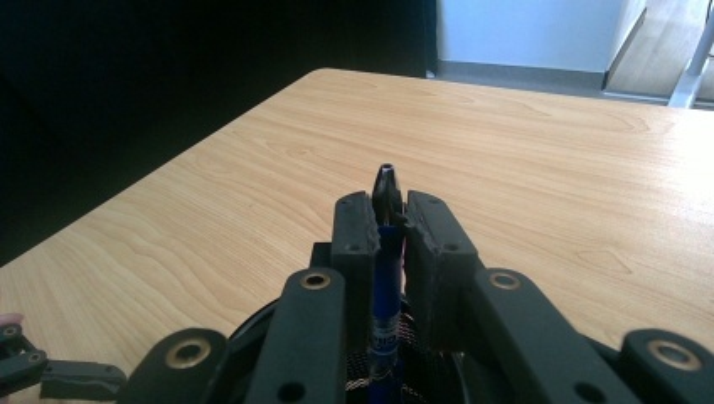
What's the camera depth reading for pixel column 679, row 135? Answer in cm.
30.9
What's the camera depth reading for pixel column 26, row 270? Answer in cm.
35.6
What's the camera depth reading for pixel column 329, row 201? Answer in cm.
34.0
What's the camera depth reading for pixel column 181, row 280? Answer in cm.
30.2
